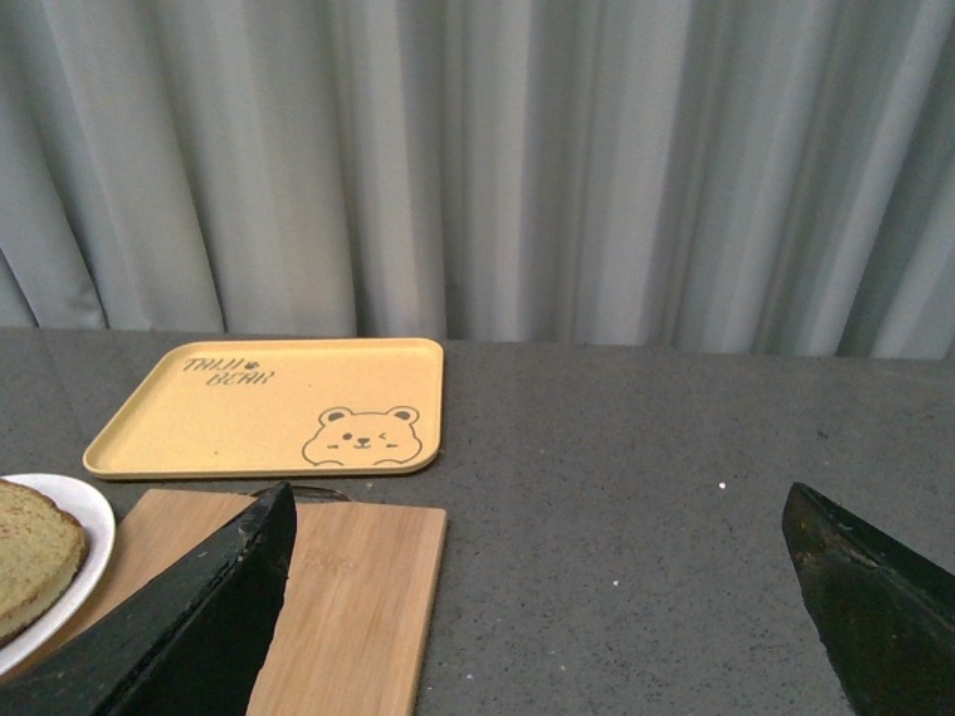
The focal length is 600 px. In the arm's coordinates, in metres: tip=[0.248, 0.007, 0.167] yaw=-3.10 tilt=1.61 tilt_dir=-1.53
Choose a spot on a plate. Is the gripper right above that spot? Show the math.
Plate: at (99, 525)
Going straight down, the gripper lands: below the image
Gap right in the image ≈ -0.292 m
Gap up in the image ≈ 0.247 m
Image right, in the arm's axes = (cos(yaw), sin(yaw)) = (cos(-3.10), sin(-3.10)) = (-0.999, -0.042)
Image up, in the arm's axes = (-sin(yaw), cos(yaw)) = (0.042, -0.999)
Move = gap right · image right + gap up · image up = -0.292 · (-0.999, -0.042) + 0.247 · (0.042, -0.999) = (0.302, -0.234) m
New position = tip + move = (0.248, 0.007) + (0.302, -0.234) = (0.550, -0.227) m
Length of the move = √(0.302² + (-0.234)²) = 0.382 m
Lined up (within 0.02 m)? 0.382 ≥ 0.02, so no
